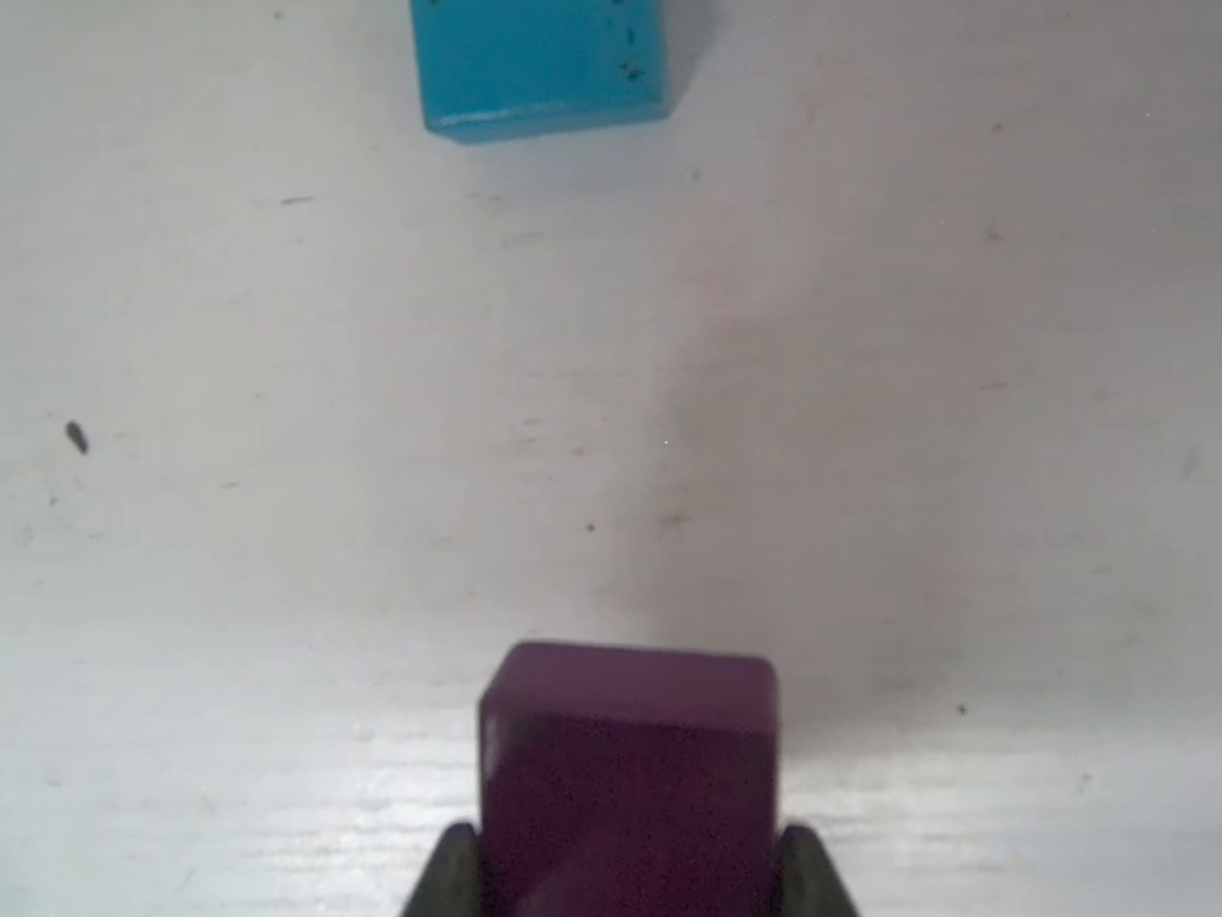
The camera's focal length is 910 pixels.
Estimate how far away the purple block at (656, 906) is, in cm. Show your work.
True size ≈ 2.6 cm
Endpoints: (485, 906), (771, 906)
Size in the image = 771 − 485 = 286 px
Depth = focal length × true size ÷ size in the image = 910 × 2.6 ÷ 286 = 8.3 cm
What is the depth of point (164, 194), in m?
0.127
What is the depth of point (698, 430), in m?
0.122
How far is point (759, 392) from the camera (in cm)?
12.1
